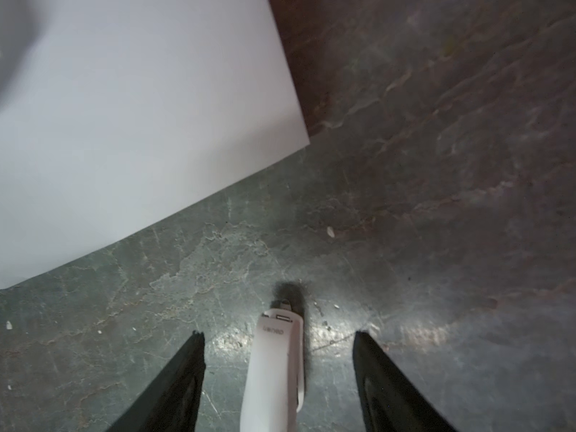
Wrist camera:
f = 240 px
Q: how far left right up down to get on the small white stapler at 275,369
A: left by 0.0 inches, then down by 1.1 inches
